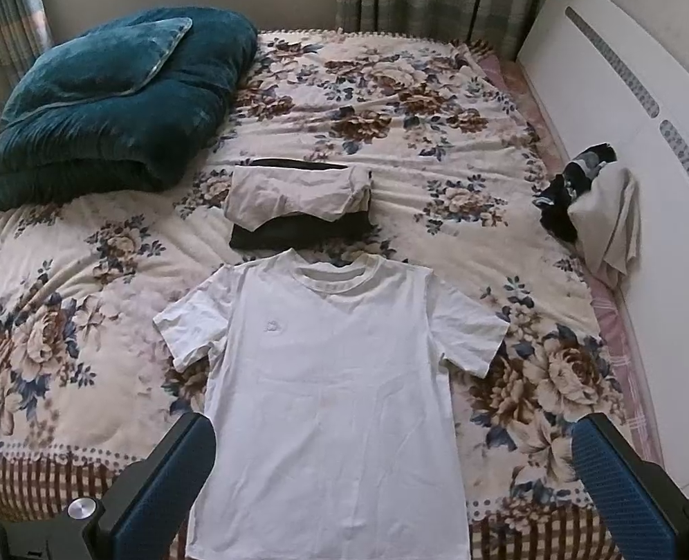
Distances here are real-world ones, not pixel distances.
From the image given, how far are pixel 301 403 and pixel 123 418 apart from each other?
0.25 meters

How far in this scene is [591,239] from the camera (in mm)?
625

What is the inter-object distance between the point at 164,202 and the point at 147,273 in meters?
0.16

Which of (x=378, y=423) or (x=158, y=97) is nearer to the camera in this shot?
(x=378, y=423)

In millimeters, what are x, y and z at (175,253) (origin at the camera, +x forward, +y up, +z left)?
(665, 45, 283)

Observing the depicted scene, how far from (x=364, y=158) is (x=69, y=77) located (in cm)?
75.4

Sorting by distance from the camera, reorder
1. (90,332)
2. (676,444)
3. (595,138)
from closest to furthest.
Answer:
(676,444)
(90,332)
(595,138)

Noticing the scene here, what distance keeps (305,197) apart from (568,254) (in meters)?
0.46

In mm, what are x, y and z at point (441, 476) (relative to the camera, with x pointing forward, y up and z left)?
(448, -230, -109)

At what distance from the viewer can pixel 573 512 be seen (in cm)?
41.5

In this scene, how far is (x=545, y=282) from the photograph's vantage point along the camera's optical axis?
0.62 metres

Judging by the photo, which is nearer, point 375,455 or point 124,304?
point 375,455

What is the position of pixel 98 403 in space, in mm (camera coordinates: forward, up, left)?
(509, -171, 353)

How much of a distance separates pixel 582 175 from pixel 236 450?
27.78 inches

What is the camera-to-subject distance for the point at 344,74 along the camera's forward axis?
99.0 cm

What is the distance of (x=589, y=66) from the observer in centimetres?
81.8

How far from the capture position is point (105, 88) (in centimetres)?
75.4

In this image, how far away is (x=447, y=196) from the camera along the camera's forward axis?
729mm

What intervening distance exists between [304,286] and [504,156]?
513 millimetres

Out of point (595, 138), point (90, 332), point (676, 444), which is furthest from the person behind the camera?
point (595, 138)

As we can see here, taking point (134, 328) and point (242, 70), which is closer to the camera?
point (134, 328)

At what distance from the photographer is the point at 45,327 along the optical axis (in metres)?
0.59

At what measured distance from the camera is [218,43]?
0.88 metres
